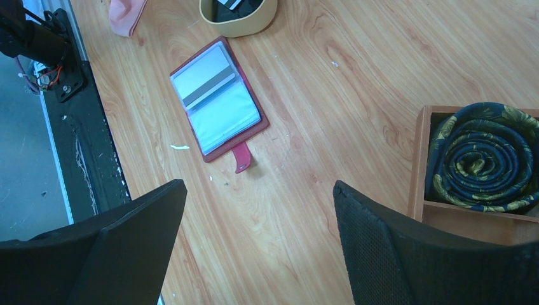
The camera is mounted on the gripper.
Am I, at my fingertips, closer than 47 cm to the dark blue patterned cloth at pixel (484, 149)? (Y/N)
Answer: Y
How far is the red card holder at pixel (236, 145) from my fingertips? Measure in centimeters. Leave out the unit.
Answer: 21.9
